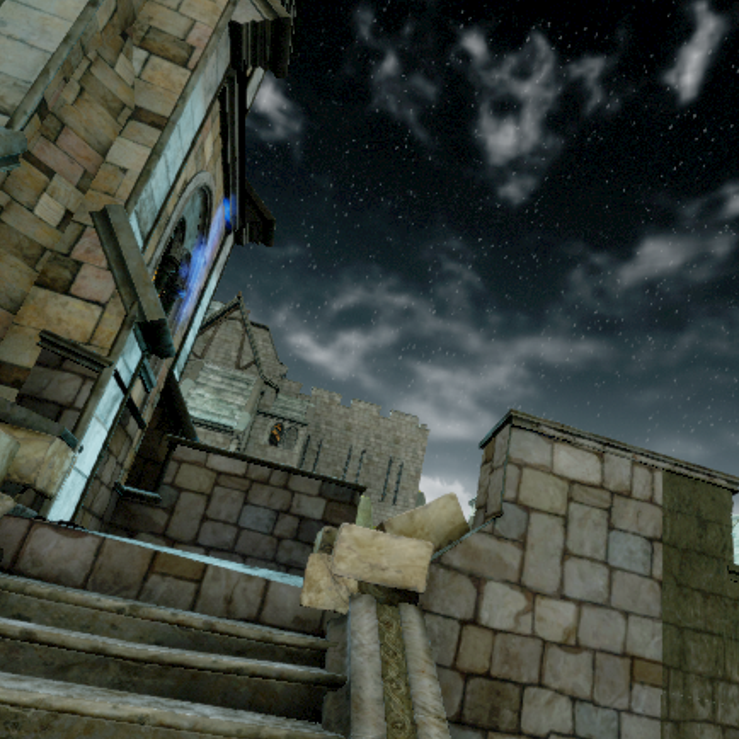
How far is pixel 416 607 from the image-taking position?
149 inches

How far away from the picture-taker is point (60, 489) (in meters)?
4.89

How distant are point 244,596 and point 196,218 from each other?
280 inches

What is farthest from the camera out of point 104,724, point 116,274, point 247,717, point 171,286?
point 171,286

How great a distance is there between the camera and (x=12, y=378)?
17.0 ft

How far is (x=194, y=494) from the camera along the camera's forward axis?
7168 millimetres

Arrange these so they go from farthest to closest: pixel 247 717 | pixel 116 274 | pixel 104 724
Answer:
pixel 116 274 → pixel 247 717 → pixel 104 724

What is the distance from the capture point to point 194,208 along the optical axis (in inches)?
355

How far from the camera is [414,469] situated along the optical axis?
41676 mm

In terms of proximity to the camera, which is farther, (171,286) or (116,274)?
(171,286)

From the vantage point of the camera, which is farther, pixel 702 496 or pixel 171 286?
pixel 171 286

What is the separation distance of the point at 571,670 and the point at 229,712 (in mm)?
2528

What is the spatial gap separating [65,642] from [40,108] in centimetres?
508

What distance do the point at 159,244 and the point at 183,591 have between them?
5.09 metres

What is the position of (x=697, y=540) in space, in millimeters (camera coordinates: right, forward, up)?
(2895, 4497, -1520)

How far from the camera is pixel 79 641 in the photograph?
2927 mm

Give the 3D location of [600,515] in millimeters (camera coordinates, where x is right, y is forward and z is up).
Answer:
(1964, 4404, -1249)

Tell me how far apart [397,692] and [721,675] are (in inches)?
117

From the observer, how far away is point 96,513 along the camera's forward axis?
20.5 feet

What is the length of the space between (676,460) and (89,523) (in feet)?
20.0

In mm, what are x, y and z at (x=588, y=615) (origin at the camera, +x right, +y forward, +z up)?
(1727, 4034, -1948)

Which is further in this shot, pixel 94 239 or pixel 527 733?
pixel 94 239

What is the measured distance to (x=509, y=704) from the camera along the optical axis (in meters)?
3.67
